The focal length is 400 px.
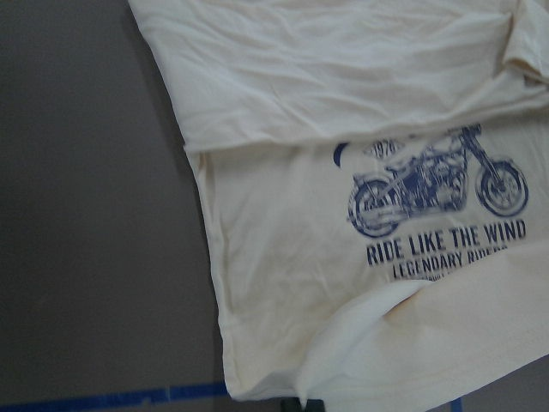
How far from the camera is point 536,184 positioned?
14.61 inches

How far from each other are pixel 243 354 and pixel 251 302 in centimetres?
4.0

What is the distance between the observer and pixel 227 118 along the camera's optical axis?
33.1cm

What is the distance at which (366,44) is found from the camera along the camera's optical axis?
1.120ft

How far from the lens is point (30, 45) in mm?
325

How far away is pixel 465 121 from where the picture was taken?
0.366 meters

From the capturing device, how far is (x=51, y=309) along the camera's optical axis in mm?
305

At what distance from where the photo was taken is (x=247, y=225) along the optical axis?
326 mm

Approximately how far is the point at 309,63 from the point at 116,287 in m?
0.242

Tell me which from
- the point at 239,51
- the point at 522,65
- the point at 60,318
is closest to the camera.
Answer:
the point at 60,318

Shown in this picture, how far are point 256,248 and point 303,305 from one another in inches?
2.37

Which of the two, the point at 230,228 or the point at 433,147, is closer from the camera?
the point at 230,228

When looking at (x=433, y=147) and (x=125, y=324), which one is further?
(x=433, y=147)

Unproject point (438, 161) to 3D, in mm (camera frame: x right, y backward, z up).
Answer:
(148, -360, 42)

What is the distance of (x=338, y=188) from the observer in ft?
1.127

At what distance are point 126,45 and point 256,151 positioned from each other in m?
0.141

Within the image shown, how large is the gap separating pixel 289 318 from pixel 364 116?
0.596ft

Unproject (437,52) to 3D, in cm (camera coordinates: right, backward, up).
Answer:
(14.7, -35.9, 14.0)

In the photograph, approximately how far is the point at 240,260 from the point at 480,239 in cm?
21.6

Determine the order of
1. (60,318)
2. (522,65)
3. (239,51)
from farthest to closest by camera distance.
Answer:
(522,65)
(239,51)
(60,318)

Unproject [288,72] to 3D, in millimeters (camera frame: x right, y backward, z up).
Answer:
(12, -341, 116)

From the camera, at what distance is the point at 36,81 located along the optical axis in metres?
0.322

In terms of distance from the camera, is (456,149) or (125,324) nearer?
(125,324)
